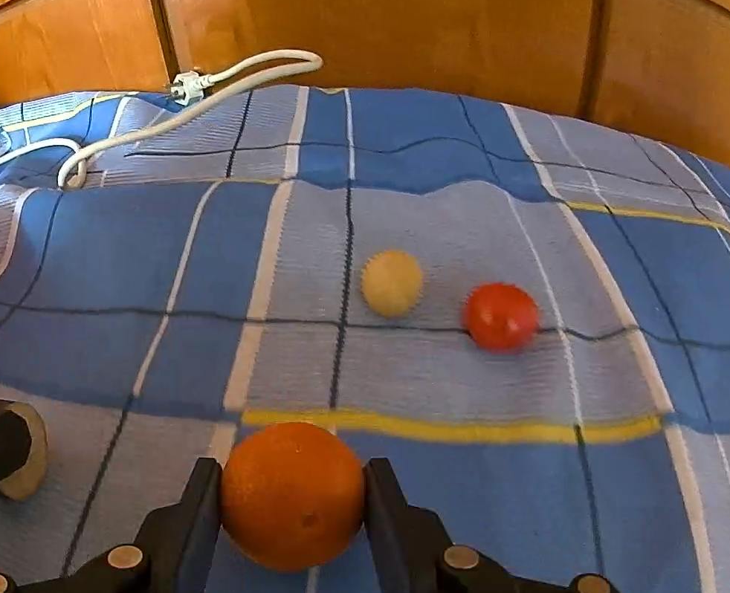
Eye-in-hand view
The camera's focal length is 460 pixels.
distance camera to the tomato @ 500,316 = 171 mm
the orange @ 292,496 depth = 95 mm
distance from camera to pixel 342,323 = 187 mm
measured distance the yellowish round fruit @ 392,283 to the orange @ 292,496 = 106 mm
